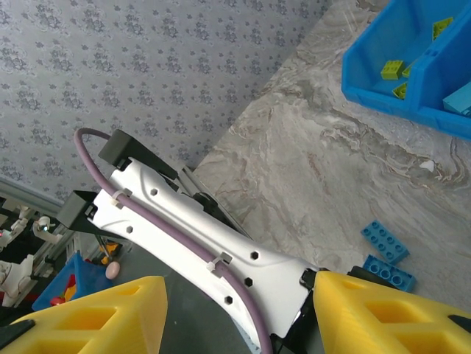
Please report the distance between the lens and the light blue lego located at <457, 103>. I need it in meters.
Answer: approx. 0.441 m
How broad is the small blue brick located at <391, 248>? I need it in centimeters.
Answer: approx. 3.1 cm
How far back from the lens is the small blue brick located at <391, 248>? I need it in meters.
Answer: approx. 0.412 m
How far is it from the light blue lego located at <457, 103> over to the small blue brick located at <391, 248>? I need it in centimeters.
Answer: approx. 24.9 cm
